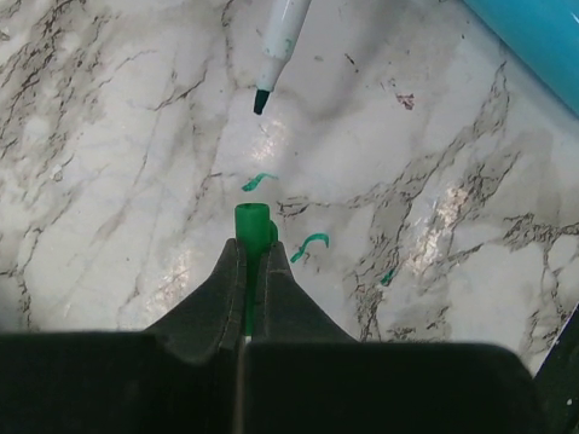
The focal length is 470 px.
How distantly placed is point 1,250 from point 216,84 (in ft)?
0.38

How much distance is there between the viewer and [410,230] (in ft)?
0.67

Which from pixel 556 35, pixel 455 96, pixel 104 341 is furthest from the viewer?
pixel 455 96

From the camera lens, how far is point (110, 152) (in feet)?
0.67

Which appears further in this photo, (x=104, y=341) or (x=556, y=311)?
(x=556, y=311)

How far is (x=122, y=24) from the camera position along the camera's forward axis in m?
0.21

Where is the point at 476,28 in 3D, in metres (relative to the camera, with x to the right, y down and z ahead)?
(0.085, -0.086, 0.212)

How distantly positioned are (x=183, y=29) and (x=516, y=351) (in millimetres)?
201

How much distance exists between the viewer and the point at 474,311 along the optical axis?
0.20m

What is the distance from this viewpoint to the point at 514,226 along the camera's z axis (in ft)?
0.67

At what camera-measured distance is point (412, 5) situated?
211mm

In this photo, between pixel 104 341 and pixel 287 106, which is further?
pixel 287 106

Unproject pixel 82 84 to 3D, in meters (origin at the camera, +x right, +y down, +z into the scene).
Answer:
(-0.092, -0.059, 0.205)

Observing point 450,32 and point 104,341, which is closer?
point 104,341

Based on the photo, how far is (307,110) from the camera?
20.7 cm

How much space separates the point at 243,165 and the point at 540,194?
13.0 centimetres

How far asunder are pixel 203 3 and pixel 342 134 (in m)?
0.09

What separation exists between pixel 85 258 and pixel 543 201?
19.9cm

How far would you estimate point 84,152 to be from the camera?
0.665 feet

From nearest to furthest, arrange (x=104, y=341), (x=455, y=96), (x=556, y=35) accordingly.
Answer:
(x=104, y=341), (x=556, y=35), (x=455, y=96)

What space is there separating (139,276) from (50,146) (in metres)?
0.07

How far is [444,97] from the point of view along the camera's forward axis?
0.21 m

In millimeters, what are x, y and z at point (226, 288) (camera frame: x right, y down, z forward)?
(-14, 15, 103)
